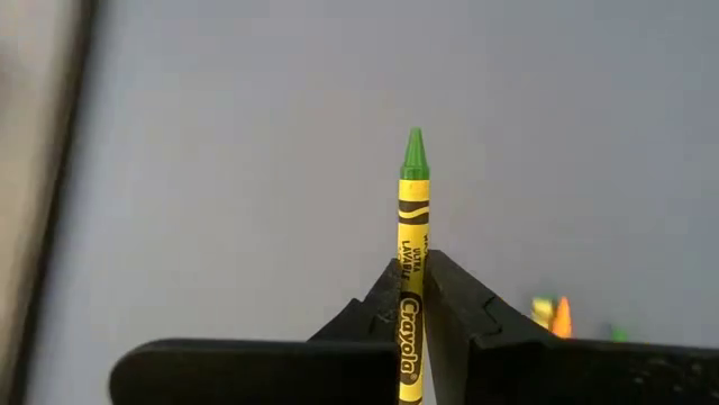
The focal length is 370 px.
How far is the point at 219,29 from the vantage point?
28.7cm

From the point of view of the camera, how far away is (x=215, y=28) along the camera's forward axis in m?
0.289

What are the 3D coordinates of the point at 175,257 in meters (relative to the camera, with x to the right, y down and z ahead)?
(-0.139, 0.038, 0.269)

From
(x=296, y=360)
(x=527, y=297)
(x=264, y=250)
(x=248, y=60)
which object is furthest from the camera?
(x=248, y=60)

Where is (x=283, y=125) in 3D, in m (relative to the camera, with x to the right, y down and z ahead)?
(-0.055, -0.056, 0.252)

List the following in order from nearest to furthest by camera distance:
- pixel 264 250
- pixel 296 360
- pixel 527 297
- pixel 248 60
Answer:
pixel 296 360 < pixel 527 297 < pixel 264 250 < pixel 248 60

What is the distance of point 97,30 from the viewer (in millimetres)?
343

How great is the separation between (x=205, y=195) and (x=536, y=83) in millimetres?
231

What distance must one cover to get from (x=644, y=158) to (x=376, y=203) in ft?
0.453

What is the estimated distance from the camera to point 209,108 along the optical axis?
0.914 feet

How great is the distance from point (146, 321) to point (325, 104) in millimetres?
208

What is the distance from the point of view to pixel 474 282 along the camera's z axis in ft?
0.262

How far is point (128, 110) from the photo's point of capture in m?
0.311

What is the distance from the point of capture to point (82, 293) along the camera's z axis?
0.978 ft

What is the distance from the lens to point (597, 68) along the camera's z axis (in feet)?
0.618

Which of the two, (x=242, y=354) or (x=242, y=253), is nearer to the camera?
(x=242, y=354)

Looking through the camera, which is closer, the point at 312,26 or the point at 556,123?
the point at 556,123

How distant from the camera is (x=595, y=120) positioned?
18.5 centimetres

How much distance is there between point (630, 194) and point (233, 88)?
26.2 centimetres

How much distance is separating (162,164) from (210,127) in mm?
53

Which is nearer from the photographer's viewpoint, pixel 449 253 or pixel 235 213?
pixel 449 253

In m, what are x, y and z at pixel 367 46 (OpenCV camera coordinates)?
(0.003, -0.105, 0.238)

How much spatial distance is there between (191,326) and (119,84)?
0.225 meters
